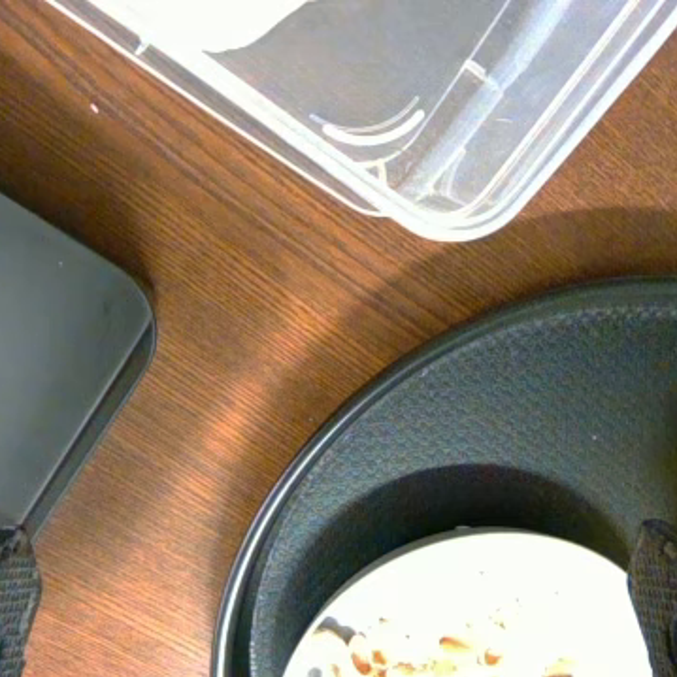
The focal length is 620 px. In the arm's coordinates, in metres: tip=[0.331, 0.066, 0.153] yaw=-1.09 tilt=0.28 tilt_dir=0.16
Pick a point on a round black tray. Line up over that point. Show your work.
Round black tray: pixel (566, 423)
Spot straight below the gripper: (302, 345)
Gap right in the image: about 0.117 m
Gap up in the image: about -0.036 m
Image right, in the arm's axes = (cos(yaw), sin(yaw)) = (cos(-1.09), sin(-1.09)) = (0.462, -0.887)
Image up, in the arm's axes = (-sin(yaw), cos(yaw)) = (0.887, 0.462)
Move = gap right * image right + gap up * image up = 0.117 * (0.462, -0.887) + (-0.036) * (0.887, 0.462) = (0.022, -0.120) m
New position = tip + move = (0.331, 0.066) + (0.022, -0.120) = (0.353, -0.054) m
Distance to move = sqrt(0.022^2 + (-0.120)^2) = 0.122 m
Lined up to begin with (within 0.02 m)? 0.122 >= 0.02, so no
